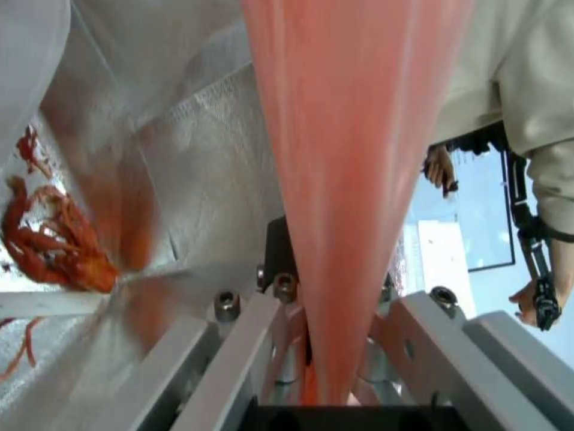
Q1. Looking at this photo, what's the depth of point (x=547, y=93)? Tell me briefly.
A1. About 582 mm.

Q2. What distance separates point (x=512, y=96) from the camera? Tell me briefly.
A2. Its depth is about 615 mm.

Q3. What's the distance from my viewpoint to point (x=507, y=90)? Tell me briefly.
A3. It's roughly 620 mm from the lens.

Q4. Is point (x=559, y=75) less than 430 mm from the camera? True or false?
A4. false

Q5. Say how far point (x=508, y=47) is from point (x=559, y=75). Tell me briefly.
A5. That's roughly 101 mm.

